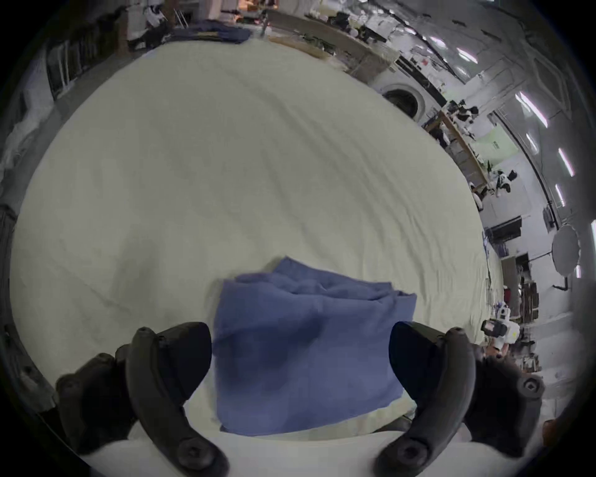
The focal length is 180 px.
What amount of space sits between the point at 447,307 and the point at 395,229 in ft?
0.831

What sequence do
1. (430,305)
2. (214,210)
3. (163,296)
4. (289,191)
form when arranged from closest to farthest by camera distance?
(163,296) → (214,210) → (289,191) → (430,305)

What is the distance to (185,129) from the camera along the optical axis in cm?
17.4

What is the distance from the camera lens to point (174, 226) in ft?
0.478

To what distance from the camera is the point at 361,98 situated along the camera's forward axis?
0.450 meters

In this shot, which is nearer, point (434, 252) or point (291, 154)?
point (291, 154)

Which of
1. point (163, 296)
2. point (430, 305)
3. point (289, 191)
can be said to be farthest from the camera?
point (430, 305)

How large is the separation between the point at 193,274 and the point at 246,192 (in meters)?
0.101

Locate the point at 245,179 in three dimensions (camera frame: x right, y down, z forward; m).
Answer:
(-0.060, -0.068, 0.187)

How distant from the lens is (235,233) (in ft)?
0.546

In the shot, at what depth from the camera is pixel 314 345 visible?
0.161 meters

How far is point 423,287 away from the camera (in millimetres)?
267

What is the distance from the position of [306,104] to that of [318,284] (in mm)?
330

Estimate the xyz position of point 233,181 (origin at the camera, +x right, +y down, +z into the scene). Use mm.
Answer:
(-71, -64, 181)

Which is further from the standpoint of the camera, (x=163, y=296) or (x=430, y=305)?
(x=430, y=305)

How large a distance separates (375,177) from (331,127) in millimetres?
126

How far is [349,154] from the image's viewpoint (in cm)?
28.1

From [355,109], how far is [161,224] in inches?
19.79

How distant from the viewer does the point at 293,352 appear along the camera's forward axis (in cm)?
15.3

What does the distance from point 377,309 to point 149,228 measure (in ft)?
0.928

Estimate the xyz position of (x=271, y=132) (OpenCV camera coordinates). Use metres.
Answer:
(-0.038, -0.154, 0.223)

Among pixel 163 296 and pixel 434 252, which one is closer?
pixel 163 296

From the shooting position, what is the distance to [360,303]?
0.672ft
